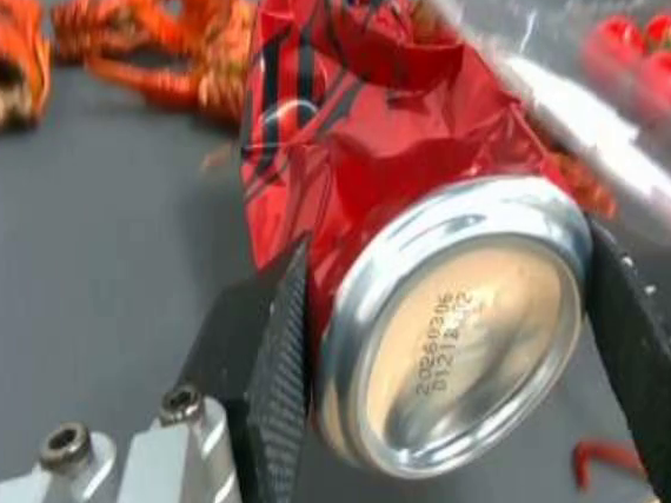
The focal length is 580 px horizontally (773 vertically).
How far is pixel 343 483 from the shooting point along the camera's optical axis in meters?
0.142

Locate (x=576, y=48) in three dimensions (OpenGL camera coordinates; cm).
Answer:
(12.1, 7.6, -27.2)

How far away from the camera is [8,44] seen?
0.233 meters

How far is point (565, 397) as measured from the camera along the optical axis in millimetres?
158

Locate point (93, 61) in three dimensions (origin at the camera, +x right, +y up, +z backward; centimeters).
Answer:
(-10.5, 6.3, -26.0)

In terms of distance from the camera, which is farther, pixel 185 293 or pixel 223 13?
pixel 223 13

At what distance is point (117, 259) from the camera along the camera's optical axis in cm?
18.8

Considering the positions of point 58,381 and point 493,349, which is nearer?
point 493,349

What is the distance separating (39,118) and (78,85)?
0.090 ft

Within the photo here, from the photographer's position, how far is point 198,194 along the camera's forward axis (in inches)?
8.42

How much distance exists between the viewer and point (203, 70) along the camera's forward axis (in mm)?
249

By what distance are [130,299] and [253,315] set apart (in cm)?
8.6

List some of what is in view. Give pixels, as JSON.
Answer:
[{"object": "can", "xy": [374, 130]}]

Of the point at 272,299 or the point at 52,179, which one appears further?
the point at 52,179

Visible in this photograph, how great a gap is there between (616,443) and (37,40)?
24.9cm

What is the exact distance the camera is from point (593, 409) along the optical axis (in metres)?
0.156

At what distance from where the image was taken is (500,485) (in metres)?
0.140

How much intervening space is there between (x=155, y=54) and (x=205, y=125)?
55 millimetres
